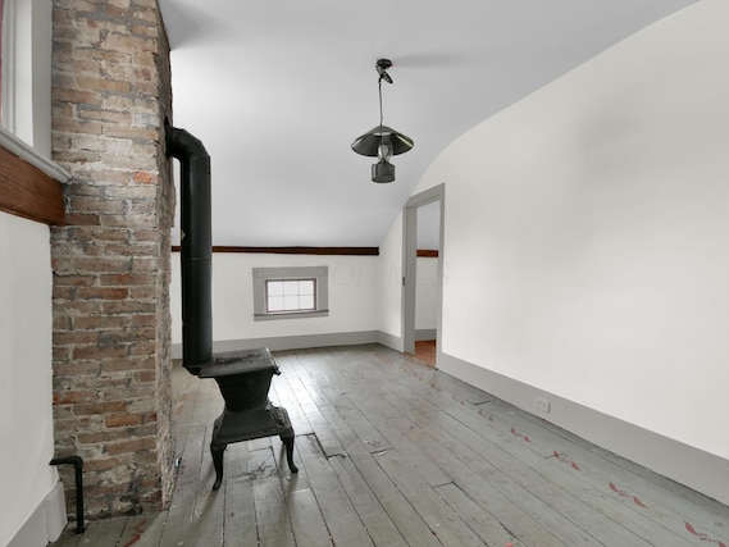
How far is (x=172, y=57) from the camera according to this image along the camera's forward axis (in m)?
2.25

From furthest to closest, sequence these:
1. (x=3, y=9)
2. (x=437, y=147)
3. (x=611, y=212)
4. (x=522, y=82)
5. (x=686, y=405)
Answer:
(x=437, y=147)
(x=522, y=82)
(x=611, y=212)
(x=686, y=405)
(x=3, y=9)

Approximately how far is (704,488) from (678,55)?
2370mm

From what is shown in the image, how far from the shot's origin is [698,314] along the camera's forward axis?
1.85 metres

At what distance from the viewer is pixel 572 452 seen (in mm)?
2251

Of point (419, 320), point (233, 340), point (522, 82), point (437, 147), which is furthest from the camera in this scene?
point (419, 320)

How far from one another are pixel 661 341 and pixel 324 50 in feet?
8.98

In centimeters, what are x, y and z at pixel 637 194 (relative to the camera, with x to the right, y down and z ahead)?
(169, -49, 212)

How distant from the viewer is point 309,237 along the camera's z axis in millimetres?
4926

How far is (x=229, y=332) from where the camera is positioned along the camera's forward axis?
189 inches

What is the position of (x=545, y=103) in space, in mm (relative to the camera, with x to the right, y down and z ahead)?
(1432, -1347, 2711)

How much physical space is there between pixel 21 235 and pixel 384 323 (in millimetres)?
4426

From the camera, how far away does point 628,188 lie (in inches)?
85.2

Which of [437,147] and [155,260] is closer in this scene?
[155,260]

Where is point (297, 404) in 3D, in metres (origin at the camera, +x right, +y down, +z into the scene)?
(-0.60, 1.18, 3.11)

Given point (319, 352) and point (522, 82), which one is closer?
point (522, 82)

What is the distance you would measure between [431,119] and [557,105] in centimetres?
106

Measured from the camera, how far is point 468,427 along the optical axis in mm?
2624

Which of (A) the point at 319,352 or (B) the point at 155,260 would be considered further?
(A) the point at 319,352

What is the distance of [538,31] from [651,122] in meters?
0.87

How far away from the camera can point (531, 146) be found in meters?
2.84

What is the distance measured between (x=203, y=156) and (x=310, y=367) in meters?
2.95

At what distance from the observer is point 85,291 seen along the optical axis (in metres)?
1.58
